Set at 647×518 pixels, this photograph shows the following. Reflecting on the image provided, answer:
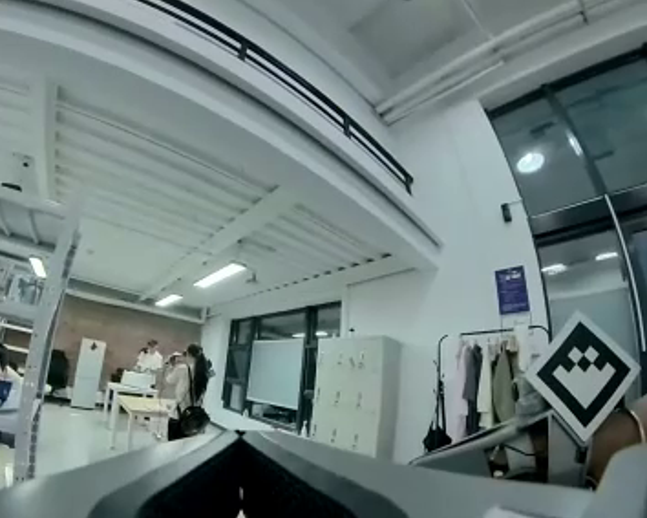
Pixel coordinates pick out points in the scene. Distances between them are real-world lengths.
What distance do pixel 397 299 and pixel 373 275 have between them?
0.470m

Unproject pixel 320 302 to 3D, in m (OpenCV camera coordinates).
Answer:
(-0.032, 0.683, 4.358)

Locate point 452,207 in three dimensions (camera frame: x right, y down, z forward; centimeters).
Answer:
(161.0, -64.8, 351.8)

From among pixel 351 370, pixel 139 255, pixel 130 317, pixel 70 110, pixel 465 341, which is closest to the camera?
pixel 70 110

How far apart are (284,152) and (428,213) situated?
8.328 feet

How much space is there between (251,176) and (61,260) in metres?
1.775

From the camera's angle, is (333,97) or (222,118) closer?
(222,118)

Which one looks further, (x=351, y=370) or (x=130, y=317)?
(x=130, y=317)

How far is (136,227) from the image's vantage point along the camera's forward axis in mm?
2874

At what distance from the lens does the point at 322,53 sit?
3.440 meters

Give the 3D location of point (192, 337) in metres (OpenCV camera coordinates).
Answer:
(-2.857, 1.737, 5.473)

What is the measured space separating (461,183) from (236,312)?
450.7cm

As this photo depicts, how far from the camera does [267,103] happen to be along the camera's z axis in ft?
5.514

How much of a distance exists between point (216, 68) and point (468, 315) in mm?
3158

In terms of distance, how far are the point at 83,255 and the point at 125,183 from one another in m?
2.449

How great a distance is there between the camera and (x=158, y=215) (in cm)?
268.8

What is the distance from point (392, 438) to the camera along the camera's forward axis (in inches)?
111.03

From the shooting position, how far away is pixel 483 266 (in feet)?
10.018

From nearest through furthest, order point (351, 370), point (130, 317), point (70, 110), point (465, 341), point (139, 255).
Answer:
point (70, 110) < point (465, 341) < point (351, 370) < point (139, 255) < point (130, 317)

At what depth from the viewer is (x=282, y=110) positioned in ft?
5.748

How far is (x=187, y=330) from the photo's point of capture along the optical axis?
543.3 centimetres

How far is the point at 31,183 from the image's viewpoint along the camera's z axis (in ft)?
5.883

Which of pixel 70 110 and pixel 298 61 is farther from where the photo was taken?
pixel 298 61
